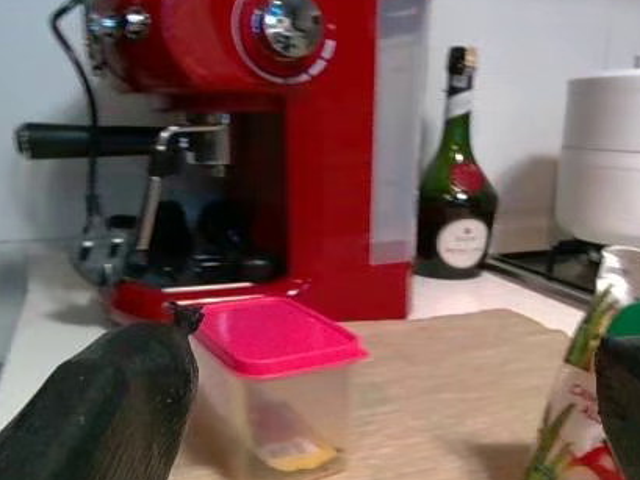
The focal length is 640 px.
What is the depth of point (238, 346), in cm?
28.5
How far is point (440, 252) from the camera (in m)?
0.672
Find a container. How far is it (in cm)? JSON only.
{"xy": [276, 360], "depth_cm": 27.1}
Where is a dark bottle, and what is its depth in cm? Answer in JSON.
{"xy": [456, 191], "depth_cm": 65.9}
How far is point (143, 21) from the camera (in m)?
0.419
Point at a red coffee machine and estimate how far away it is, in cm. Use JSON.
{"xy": [282, 61], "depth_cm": 44.9}
